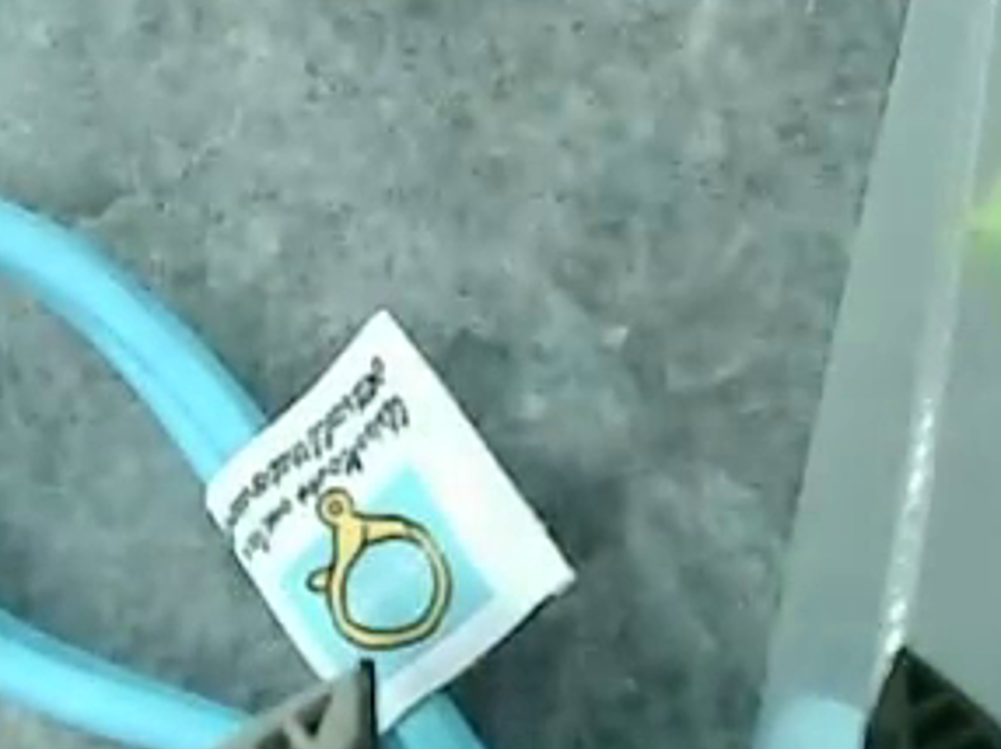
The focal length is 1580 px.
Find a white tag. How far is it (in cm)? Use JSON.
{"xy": [376, 519], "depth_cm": 15.3}
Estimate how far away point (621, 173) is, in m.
0.172
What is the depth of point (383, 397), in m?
0.156
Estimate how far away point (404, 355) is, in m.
0.157
